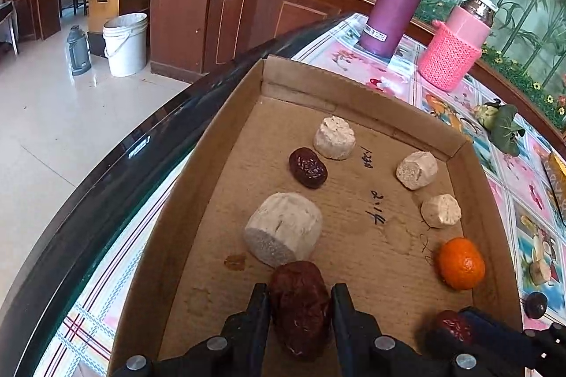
how far is the big pale chunk seen at (x=284, y=229) from the large red date seen at (x=301, y=310) in real life
Answer in centimeters.
3.6
In the real world, how wide is the big pale chunk seen at (x=284, y=229)? Answer in centimeters.
3.3
which is nearer, the cardboard tray seen at (x=452, y=135) or the large red date seen at (x=301, y=310)
large red date
